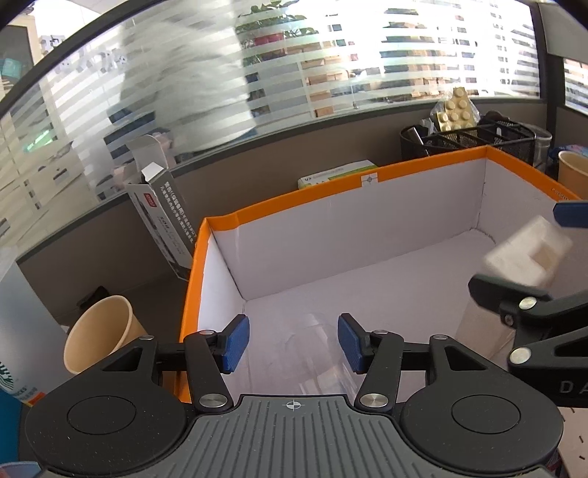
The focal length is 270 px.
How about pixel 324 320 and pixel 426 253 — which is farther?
pixel 426 253

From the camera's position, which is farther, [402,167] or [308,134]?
[308,134]

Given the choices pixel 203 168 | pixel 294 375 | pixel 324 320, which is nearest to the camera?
pixel 294 375

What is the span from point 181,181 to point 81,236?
6.62 inches

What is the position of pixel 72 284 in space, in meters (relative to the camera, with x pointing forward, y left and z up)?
(0.319, 0.346, -0.047)

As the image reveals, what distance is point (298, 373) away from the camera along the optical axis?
0.672 ft

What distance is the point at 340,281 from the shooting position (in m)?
0.265

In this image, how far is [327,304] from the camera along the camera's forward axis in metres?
0.248

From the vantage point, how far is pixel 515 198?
19.6 centimetres

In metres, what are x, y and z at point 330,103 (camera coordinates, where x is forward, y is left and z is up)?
(0.280, -0.040, 0.173)

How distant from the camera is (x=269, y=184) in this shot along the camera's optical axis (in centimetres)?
31.5

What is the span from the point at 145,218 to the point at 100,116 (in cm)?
13.8

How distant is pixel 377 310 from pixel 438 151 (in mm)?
172

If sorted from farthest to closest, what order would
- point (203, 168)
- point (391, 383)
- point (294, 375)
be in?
point (203, 168) > point (294, 375) > point (391, 383)

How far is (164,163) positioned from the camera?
22.5 centimetres

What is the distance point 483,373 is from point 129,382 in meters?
0.102

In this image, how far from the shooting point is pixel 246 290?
0.267m

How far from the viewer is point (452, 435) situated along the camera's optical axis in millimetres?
42

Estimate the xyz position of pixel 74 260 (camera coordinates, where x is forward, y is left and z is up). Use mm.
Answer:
(301, 318, -10)

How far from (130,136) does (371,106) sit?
285mm

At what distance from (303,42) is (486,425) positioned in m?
0.332

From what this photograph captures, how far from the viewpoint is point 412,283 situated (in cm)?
23.9

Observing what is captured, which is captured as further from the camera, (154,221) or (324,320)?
(154,221)
